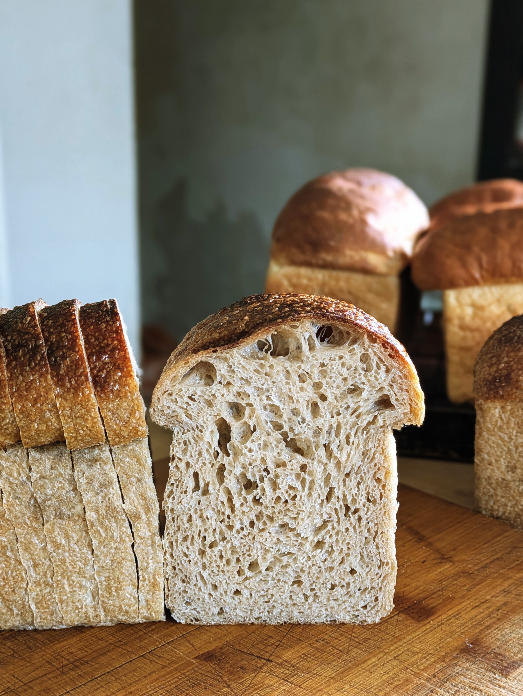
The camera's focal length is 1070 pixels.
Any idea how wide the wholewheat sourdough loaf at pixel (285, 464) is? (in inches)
It's about 4.2 inches across.
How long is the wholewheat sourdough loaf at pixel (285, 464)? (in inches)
Roughly 5.9 inches.
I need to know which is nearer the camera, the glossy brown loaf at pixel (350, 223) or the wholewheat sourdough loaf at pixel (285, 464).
The wholewheat sourdough loaf, I think.
